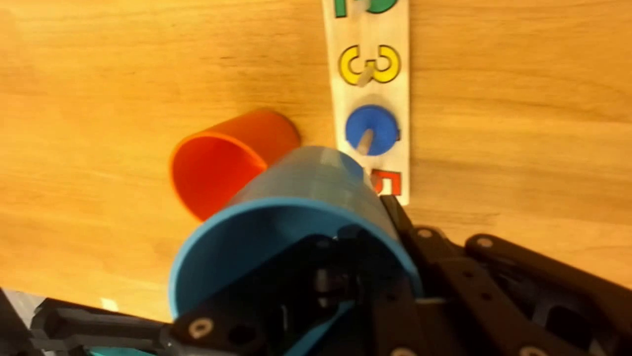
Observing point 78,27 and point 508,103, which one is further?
point 78,27

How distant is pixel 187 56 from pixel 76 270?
1.187 ft

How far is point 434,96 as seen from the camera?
254 mm

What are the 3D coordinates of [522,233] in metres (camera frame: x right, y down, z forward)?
(0.161, 0.042, 0.284)

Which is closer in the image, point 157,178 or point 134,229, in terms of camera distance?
point 157,178

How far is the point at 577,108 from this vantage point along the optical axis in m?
0.233

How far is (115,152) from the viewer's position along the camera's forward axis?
1.183 feet

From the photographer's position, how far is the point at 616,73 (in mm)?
219

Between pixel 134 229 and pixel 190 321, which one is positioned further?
pixel 134 229

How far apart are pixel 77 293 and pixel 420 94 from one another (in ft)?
1.726

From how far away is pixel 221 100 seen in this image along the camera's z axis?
0.986 feet

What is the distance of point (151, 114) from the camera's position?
32.7 centimetres

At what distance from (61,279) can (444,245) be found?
559mm

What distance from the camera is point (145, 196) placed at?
37.8 centimetres

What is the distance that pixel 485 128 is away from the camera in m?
0.255

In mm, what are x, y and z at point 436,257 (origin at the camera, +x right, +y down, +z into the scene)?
(38, 24, 114)

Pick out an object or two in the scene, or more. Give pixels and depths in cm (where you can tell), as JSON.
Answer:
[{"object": "blue cup", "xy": [316, 180]}, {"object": "blue disc", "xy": [372, 121], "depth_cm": 25.4}]

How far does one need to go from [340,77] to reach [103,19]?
20.3 cm
